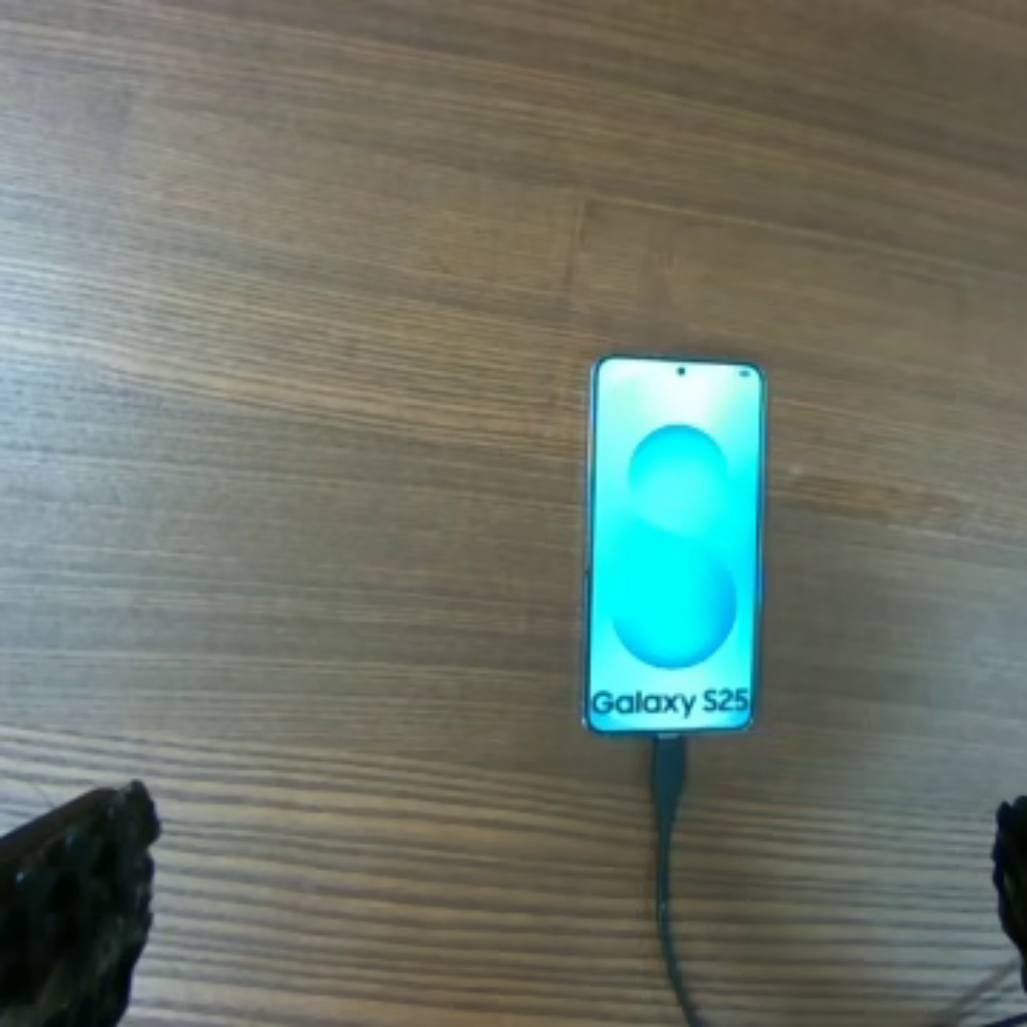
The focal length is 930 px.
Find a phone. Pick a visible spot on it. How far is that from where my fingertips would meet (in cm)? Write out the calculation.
Where the fingertips would meet: pixel (583, 843), depth ~ 9.5 cm
Phone: pixel (677, 474), depth ~ 35.8 cm
Forward = object depth - fingertip depth = 35.8 - 9.5 = 26.3 cm
Right of the fingertips ~ 3.4 cm
Down from the fingertips ~ -4.9 cm
Distance = sqrt(forward**2 + right**2 + down**2) = sqrt(26.3**2 + 3.4**2 + (-4.9)**2) = 27.0 cm
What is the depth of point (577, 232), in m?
0.354
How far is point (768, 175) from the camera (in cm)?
37.2
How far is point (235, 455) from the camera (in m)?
0.327
